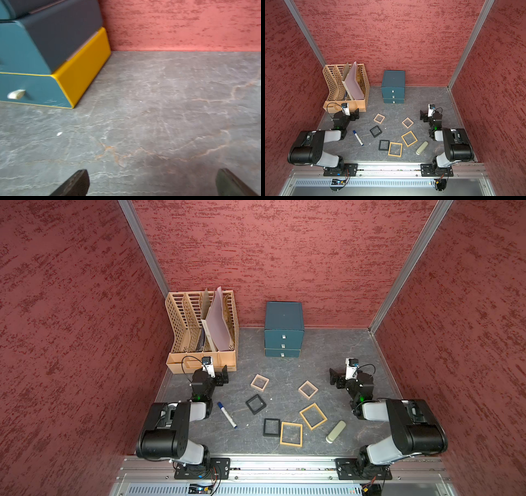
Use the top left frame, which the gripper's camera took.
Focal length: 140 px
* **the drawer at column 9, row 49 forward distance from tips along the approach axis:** 13.8 centimetres
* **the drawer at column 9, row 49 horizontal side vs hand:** Left
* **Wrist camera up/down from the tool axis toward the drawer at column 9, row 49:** Up
